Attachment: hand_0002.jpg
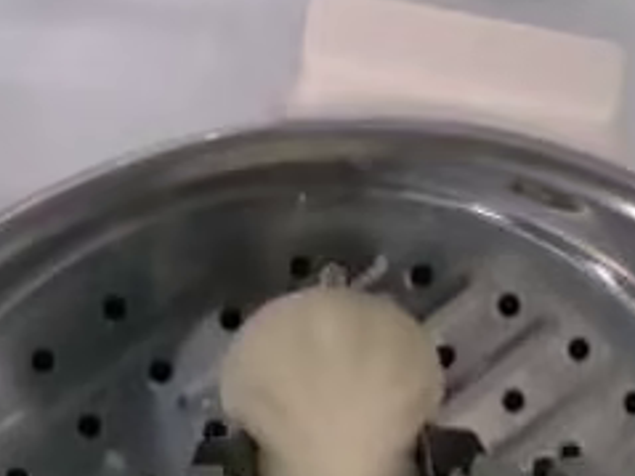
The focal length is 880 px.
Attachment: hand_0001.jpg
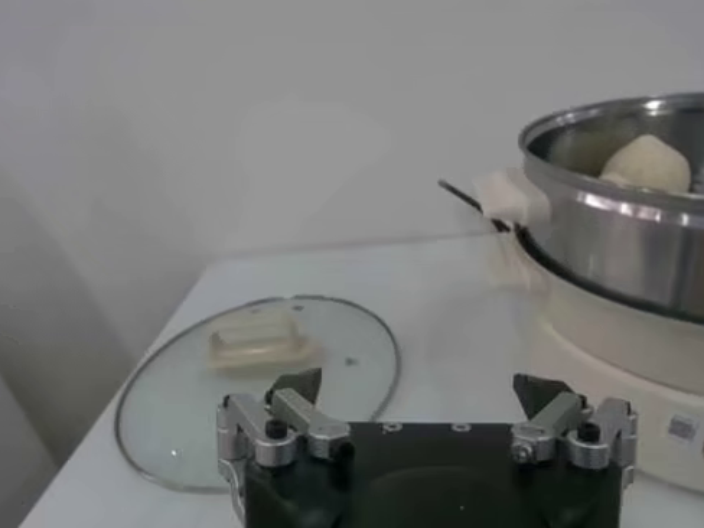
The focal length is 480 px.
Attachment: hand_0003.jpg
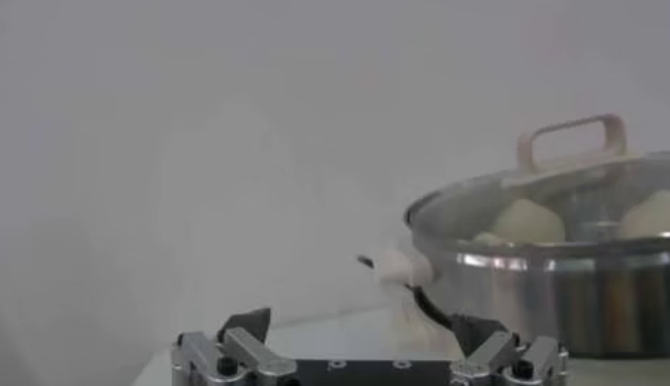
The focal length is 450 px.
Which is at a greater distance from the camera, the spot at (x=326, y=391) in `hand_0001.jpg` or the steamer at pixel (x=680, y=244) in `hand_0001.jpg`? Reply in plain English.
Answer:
Of the two, the spot at (x=326, y=391) in `hand_0001.jpg` and the steamer at pixel (x=680, y=244) in `hand_0001.jpg`, the farther is the spot at (x=326, y=391) in `hand_0001.jpg`.
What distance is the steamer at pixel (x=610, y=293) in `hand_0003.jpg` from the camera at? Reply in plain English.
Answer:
From where the picture was taken, the steamer at pixel (x=610, y=293) in `hand_0003.jpg` is about 24.9 centimeters away.
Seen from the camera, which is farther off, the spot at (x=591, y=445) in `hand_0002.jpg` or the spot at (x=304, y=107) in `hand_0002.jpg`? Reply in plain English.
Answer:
When the spot at (x=591, y=445) in `hand_0002.jpg` and the spot at (x=304, y=107) in `hand_0002.jpg` are compared by camera distance, the farther is the spot at (x=591, y=445) in `hand_0002.jpg`.
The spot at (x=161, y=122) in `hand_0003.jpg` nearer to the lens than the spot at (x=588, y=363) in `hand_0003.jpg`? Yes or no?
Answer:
No.
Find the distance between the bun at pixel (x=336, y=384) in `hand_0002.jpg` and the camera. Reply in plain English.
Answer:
The bun at pixel (x=336, y=384) in `hand_0002.jpg` sits 22.8 centimeters from the camera.
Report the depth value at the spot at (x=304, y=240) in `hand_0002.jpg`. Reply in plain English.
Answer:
The spot at (x=304, y=240) in `hand_0002.jpg` has a depth from the camera of 23.8 centimeters.
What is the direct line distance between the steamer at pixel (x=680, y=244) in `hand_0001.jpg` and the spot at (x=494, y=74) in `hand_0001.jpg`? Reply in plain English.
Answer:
Taking depth into account, the steamer at pixel (x=680, y=244) in `hand_0001.jpg` and the spot at (x=494, y=74) in `hand_0001.jpg` are 43.6 centimeters apart.
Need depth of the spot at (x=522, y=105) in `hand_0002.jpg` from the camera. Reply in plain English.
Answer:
The distance from the camera to the spot at (x=522, y=105) in `hand_0002.jpg` is 19.9 centimeters.
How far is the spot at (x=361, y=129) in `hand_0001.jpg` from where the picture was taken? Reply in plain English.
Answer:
The estimated depth of the spot at (x=361, y=129) in `hand_0001.jpg` from the camera is 64.8 centimeters.
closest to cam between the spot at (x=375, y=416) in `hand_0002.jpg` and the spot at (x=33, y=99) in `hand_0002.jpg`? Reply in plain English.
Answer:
Of the spot at (x=375, y=416) in `hand_0002.jpg` and the spot at (x=33, y=99) in `hand_0002.jpg`, the one in front from the camera's view is the spot at (x=375, y=416) in `hand_0002.jpg`.
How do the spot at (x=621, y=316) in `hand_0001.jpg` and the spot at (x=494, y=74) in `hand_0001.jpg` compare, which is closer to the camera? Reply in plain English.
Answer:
Comparing how far the spot at (x=621, y=316) in `hand_0001.jpg` and the spot at (x=494, y=74) in `hand_0001.jpg` are from the camera, the nearer is the spot at (x=621, y=316) in `hand_0001.jpg`.
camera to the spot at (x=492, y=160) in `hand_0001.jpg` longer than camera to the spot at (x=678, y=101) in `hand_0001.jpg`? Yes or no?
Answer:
Yes.
